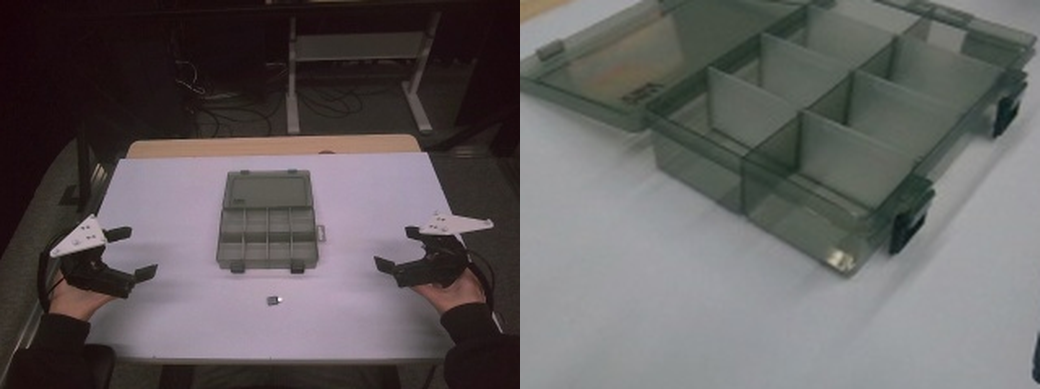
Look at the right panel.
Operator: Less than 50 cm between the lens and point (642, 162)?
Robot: yes
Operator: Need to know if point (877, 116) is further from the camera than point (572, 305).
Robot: yes
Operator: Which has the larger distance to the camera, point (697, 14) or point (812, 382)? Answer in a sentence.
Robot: It's point (697, 14).
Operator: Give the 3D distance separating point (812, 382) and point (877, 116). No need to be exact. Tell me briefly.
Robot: 16 cm
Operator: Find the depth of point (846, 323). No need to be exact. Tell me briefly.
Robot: Maybe 25 cm.
